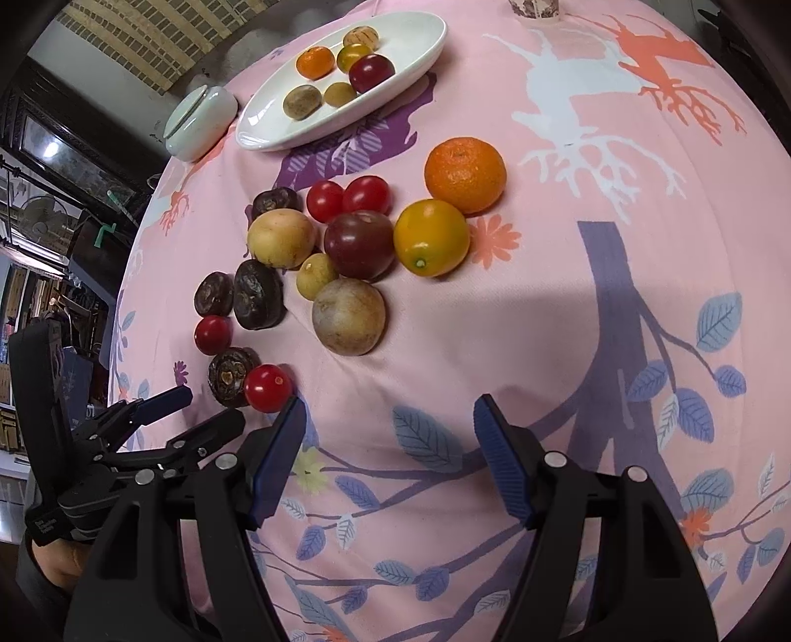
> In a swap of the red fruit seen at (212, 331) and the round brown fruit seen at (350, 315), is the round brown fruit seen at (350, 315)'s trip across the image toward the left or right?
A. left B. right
A
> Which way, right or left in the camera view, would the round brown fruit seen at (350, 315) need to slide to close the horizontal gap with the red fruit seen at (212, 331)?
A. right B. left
B
